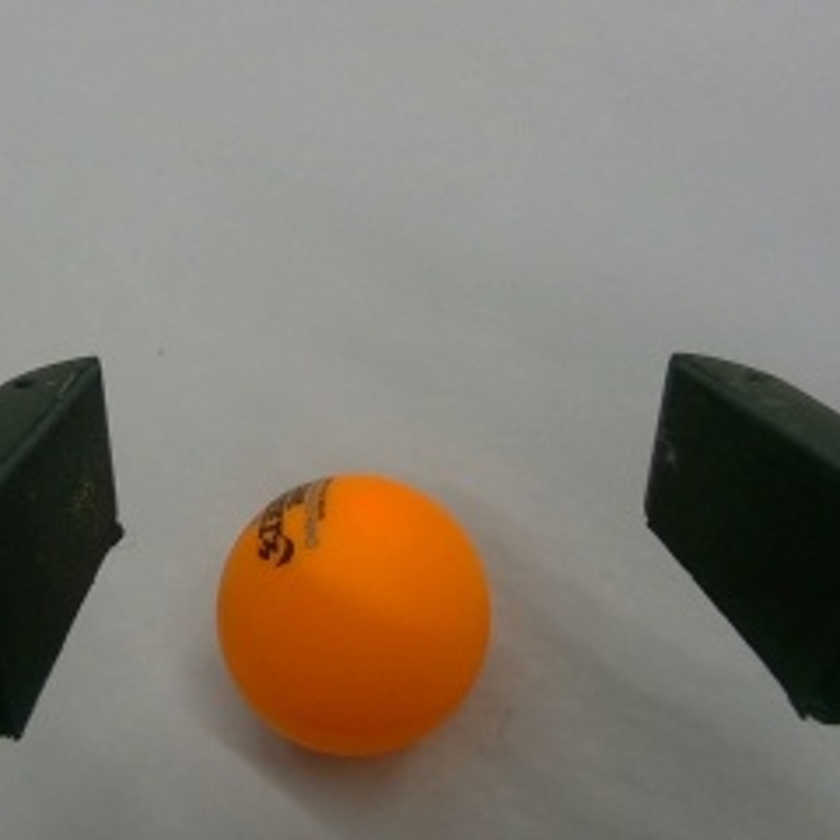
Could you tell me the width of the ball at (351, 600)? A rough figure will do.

Maybe 4 centimeters.

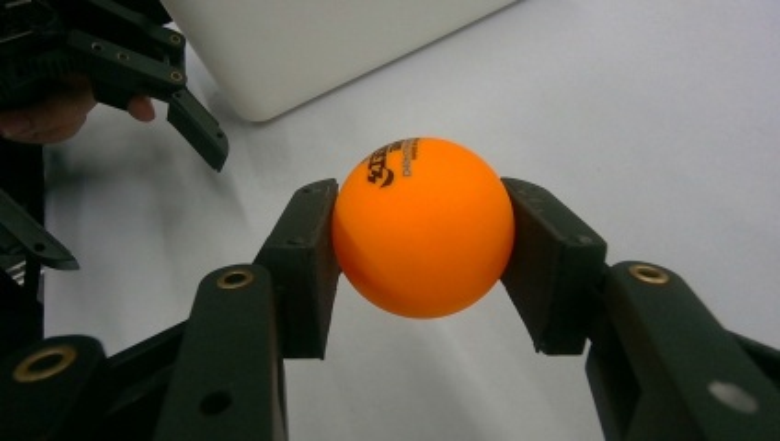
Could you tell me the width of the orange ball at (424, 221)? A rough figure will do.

Maybe 4 centimeters.

